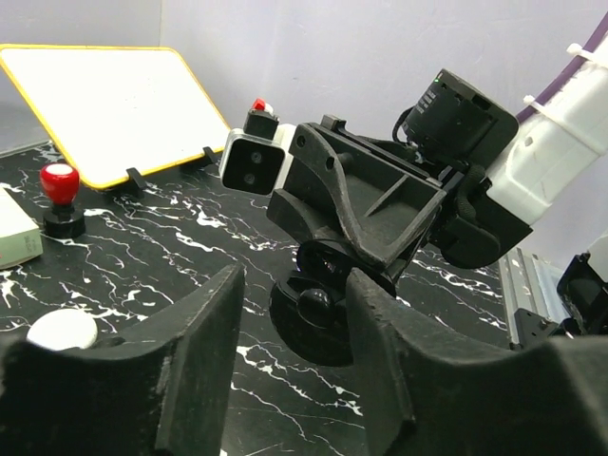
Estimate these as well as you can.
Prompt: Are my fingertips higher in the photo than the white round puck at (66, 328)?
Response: yes

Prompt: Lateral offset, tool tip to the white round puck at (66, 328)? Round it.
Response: left 19 cm

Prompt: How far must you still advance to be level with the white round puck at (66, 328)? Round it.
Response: 5 cm

